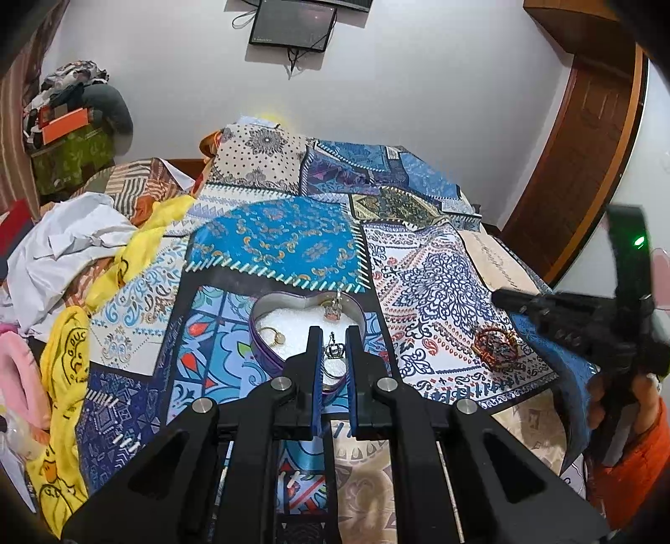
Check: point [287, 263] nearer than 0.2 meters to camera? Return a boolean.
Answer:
false
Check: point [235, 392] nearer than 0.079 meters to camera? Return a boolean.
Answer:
false
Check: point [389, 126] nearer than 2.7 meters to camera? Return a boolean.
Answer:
true
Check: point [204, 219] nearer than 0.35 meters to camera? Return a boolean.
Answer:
false
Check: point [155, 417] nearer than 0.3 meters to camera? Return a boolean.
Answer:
true
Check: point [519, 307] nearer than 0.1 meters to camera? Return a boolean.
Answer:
false
